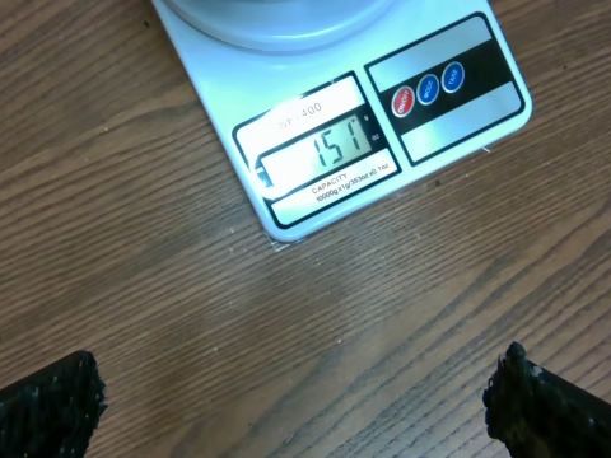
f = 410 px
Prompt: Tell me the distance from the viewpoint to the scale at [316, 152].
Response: 20 cm

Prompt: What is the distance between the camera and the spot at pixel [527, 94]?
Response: 21 cm

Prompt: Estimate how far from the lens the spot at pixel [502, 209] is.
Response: 22 cm

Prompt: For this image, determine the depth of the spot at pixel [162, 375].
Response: 21 cm

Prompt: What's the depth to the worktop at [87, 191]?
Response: 22 cm

